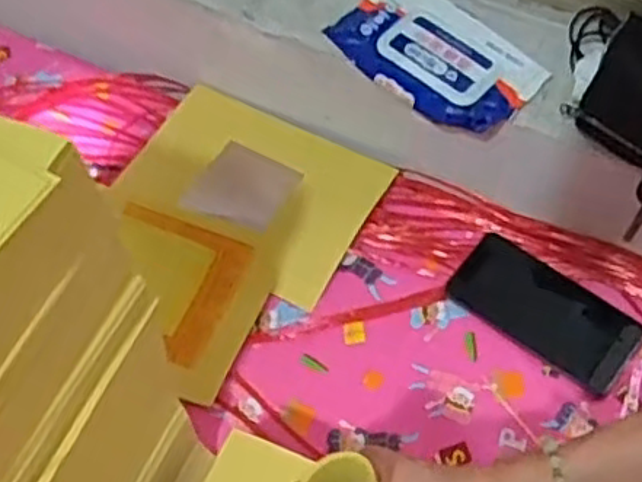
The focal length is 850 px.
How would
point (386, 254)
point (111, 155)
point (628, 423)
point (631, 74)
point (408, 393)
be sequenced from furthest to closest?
point (111, 155) → point (386, 254) → point (408, 393) → point (631, 74) → point (628, 423)

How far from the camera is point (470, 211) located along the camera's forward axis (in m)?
0.776

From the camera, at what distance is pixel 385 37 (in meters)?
0.705

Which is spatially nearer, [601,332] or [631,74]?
[631,74]

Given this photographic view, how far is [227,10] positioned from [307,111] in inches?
4.45

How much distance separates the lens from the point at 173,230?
0.796 meters

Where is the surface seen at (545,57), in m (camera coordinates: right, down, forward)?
(0.183, -0.149, 0.689)

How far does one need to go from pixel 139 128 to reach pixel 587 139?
457 mm

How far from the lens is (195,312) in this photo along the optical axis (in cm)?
76.2

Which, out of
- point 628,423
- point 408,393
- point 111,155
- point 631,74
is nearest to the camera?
point 628,423

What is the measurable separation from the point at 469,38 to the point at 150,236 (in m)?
0.335

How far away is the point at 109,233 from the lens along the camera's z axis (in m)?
0.433

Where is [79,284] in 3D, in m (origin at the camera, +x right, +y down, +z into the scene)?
(-0.119, 0.022, 0.431)

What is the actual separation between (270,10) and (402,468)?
0.452m

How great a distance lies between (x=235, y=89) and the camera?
0.858 metres

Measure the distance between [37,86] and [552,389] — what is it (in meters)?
0.603

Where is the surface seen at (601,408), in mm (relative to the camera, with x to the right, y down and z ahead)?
(232, 138, 681)

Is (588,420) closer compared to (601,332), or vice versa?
(588,420)

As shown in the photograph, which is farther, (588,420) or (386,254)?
(386,254)

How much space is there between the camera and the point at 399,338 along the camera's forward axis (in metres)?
0.736

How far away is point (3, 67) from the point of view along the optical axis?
0.940 m

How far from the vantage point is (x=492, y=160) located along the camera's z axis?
28.78 inches

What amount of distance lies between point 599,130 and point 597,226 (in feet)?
0.377
